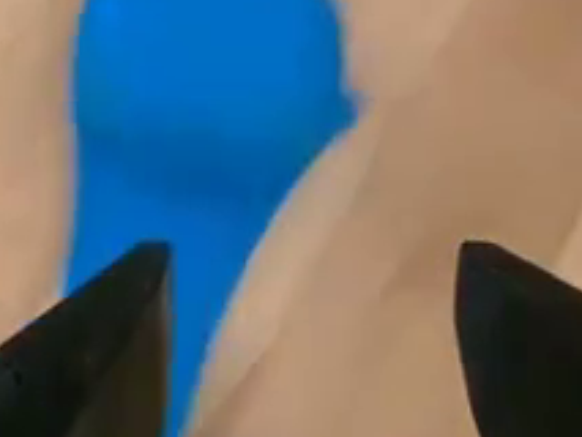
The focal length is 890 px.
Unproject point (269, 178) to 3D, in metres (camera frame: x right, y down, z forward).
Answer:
(-0.005, -0.010, 0.206)

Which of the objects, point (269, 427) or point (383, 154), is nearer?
point (269, 427)

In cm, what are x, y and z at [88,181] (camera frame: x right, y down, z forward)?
(-4.7, -0.9, 20.1)

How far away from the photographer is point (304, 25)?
0.691 ft

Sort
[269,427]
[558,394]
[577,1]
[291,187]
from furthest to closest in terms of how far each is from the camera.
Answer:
[577,1] → [291,187] → [269,427] → [558,394]

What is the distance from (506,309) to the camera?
9.2 centimetres

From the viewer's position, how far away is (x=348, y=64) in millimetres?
225

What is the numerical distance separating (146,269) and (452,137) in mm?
139

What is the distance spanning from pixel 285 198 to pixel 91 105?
5.0cm

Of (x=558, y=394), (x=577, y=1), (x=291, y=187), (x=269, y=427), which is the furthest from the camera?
(x=577, y=1)

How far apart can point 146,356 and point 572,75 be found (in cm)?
18.0

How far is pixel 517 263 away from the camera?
0.333ft

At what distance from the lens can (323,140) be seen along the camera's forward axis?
0.213m

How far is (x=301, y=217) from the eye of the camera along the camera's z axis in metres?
0.207

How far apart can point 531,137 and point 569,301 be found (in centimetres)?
14.2

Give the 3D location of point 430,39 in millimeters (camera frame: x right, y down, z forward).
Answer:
(36, -47, 232)

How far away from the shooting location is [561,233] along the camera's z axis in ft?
0.708

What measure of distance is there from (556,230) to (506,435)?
130mm

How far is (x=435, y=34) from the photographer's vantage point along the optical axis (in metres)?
0.233

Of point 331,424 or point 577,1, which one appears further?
point 577,1

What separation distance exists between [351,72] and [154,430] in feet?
0.481

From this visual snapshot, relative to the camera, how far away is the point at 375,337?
0.652ft
